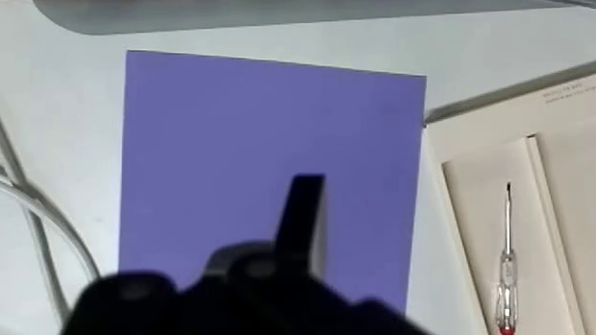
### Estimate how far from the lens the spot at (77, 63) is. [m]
0.623 m

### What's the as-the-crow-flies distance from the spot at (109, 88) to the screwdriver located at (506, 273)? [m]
0.389 m

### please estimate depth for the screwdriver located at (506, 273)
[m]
0.637 m

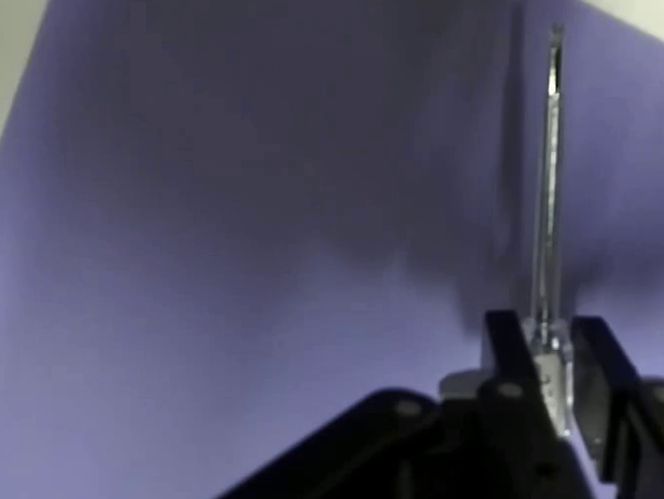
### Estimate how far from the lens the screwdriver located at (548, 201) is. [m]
0.174 m

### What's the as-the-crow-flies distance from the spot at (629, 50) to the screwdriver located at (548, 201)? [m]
0.040 m

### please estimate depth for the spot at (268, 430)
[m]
0.201 m

